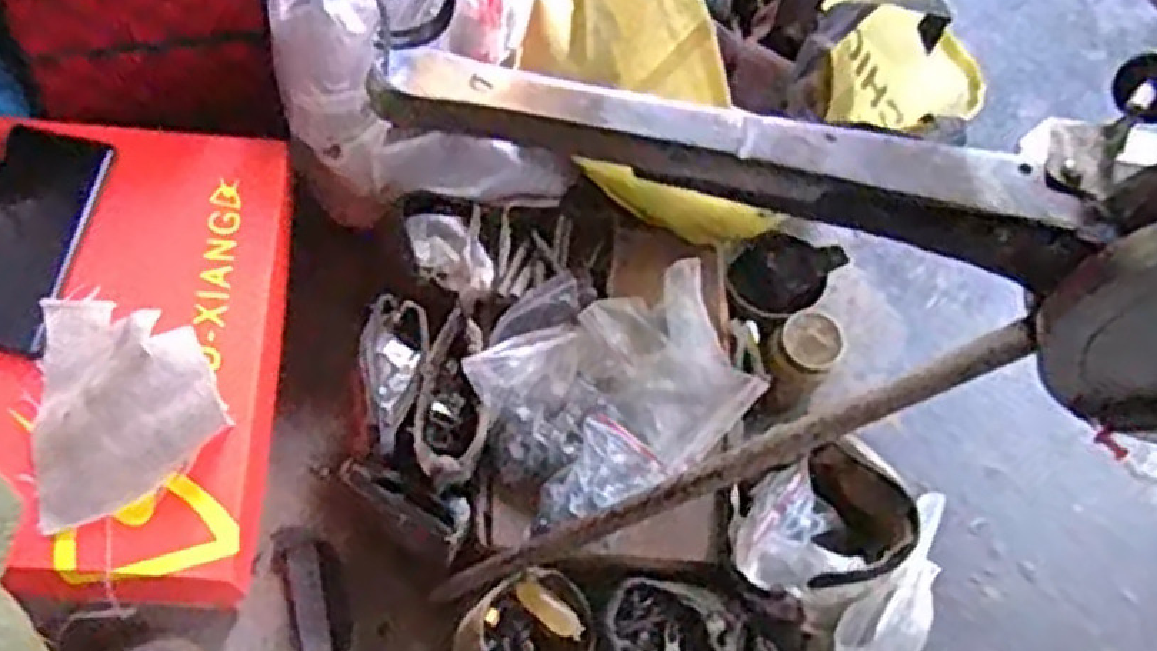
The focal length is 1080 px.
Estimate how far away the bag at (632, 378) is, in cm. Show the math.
Opposite edges: (499, 486), (750, 374)
Physical size ≈ 18.3 cm
Apparent size = √((750 − 499)² + (486 − 374)²) = 275 px
Depth = focal length × physical size ÷ apparent size = 1080 × 18.3 ÷ 275 = 71.9 cm
